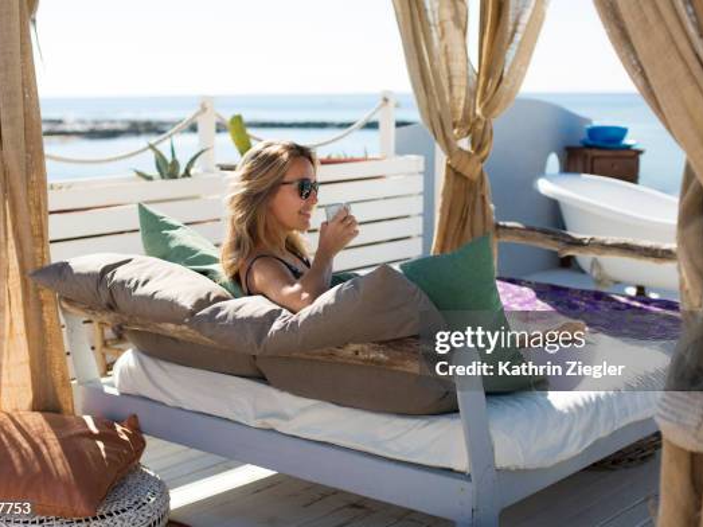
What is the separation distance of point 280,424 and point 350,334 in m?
0.49

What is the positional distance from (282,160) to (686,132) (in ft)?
5.20

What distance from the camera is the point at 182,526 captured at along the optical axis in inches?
122

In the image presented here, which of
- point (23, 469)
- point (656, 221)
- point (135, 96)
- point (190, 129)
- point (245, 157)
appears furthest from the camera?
point (135, 96)

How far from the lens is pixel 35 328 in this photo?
3203 millimetres

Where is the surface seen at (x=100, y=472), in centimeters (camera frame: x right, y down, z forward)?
(-69, 58, 280)

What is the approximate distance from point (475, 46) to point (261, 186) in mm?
1940

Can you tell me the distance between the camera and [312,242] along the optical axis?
6042mm

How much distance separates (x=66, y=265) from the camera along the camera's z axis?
3190 mm

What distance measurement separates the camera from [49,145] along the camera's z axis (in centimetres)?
3132

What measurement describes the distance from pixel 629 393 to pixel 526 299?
127 cm

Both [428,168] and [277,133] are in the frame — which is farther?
[277,133]

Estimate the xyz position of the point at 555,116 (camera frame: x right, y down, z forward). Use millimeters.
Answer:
(1478, -1065, 7345)

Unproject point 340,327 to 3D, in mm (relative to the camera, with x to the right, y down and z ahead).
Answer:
(-27, 160, 2543)

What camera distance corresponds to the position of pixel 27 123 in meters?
3.14

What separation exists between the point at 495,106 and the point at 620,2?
9.31 feet

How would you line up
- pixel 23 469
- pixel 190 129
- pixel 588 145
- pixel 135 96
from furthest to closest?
1. pixel 135 96
2. pixel 190 129
3. pixel 588 145
4. pixel 23 469

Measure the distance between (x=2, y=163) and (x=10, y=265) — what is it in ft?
1.05

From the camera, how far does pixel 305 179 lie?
10.7 feet

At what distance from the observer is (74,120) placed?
3703 centimetres

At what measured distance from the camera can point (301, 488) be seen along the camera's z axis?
3419 mm

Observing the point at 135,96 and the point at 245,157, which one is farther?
the point at 135,96

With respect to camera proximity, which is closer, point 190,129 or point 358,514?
point 358,514
